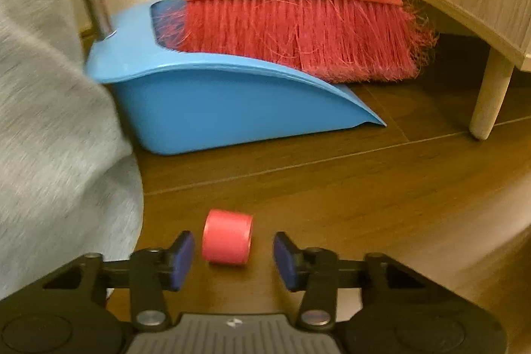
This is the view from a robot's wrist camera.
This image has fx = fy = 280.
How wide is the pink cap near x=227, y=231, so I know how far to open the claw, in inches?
1.0
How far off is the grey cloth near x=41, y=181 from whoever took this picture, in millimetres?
105
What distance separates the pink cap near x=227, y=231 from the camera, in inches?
5.8
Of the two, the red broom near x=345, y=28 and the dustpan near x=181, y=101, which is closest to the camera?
dustpan
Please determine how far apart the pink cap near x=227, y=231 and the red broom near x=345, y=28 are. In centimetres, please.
22.7
